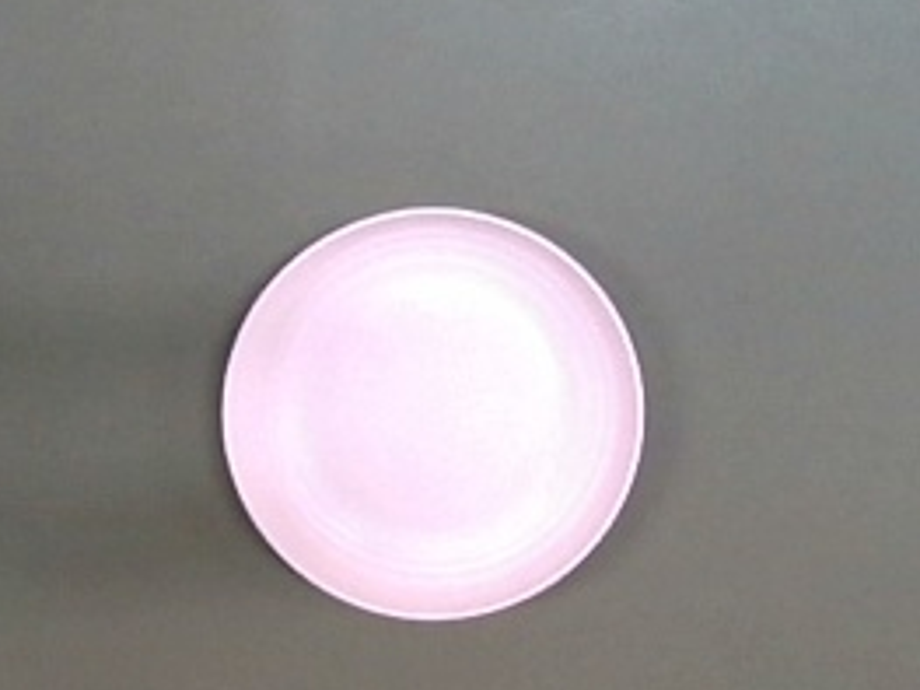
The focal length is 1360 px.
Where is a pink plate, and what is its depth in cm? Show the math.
Location: (432, 411)
Edges: (222, 415), (645, 415)
Apparent span = 645 − 222 = 423 px
True span ≈ 19.9 cm
Depth = focal length × true span ÷ apparent span = 1360 × 19.9 ÷ 423 = 64.0 cm
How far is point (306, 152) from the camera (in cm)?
64.1
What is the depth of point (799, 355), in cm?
66.1
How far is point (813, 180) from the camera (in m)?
0.649
